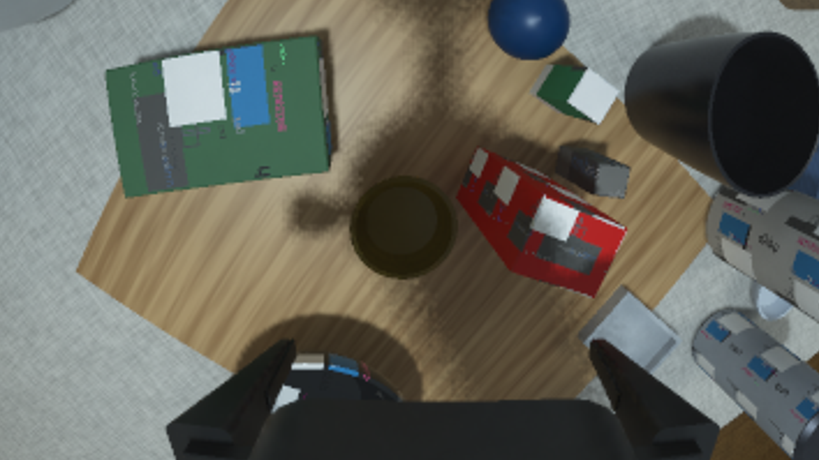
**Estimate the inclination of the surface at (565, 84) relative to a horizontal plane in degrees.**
89

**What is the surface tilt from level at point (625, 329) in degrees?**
1

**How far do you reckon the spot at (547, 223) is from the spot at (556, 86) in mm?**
95

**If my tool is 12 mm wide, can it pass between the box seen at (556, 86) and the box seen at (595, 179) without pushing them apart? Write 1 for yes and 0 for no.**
1

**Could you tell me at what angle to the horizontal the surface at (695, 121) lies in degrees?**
88

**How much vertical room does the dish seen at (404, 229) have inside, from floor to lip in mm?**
15

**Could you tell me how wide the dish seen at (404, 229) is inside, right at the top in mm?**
53

